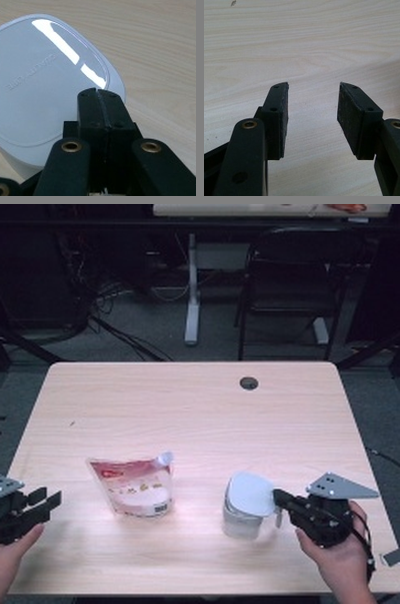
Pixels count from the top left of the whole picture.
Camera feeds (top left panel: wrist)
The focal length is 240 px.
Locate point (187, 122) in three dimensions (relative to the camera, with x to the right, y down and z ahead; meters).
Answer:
(0.089, 0.025, 0.248)

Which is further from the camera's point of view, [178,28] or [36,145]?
[178,28]

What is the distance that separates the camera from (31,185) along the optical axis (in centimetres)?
6.7

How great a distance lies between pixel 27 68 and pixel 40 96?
0.080ft

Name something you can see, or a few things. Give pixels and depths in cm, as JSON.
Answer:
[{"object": "lid", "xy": [30, 76], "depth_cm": 14.4}]

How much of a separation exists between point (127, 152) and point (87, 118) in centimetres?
1.8

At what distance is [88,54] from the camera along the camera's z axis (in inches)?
6.17

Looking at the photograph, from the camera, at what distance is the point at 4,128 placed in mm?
118

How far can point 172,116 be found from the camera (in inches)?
10.02

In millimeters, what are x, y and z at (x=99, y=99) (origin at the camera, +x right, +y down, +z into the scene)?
(0, 1, 104)

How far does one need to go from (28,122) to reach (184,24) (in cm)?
30.6

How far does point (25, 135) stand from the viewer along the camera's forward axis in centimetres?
11.7

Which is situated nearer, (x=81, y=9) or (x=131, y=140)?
(x=131, y=140)

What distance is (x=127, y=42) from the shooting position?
0.34 metres

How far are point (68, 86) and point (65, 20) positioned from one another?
0.898 ft

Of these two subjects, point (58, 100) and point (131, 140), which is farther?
point (58, 100)

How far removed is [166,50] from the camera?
321 mm

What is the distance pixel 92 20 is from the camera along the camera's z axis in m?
0.38
